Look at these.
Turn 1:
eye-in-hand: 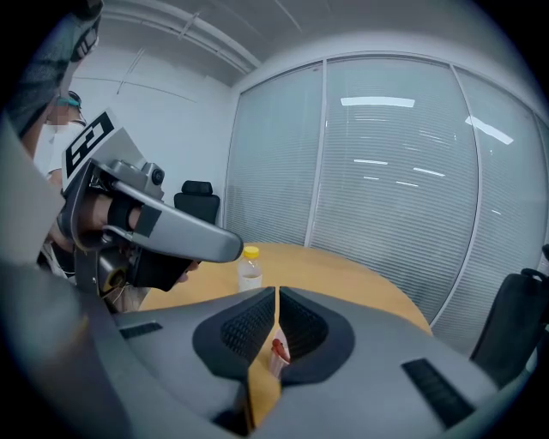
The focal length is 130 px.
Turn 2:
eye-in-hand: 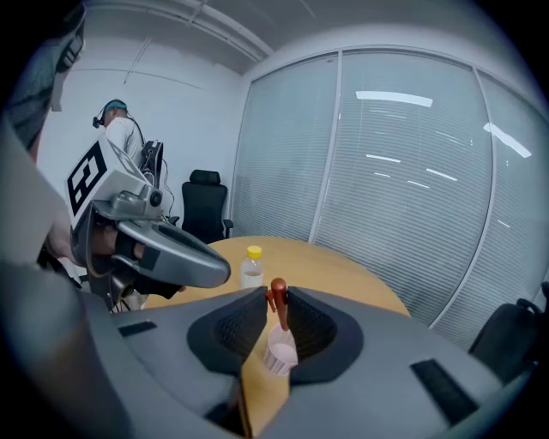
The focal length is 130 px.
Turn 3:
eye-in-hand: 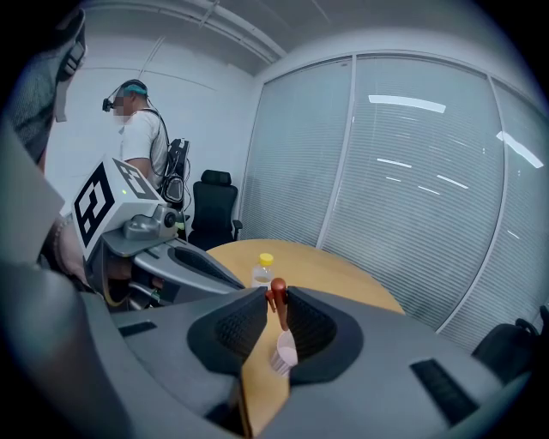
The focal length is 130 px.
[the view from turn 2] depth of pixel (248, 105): 45.2 in.
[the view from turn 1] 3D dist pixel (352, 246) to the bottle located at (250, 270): 27.9 in.
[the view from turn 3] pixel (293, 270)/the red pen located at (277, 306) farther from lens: Pixel (293, 270).
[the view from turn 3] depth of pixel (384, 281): 24.9 in.
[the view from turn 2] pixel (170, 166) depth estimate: 42.0 in.
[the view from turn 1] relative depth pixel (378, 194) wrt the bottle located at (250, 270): 11.9 in.
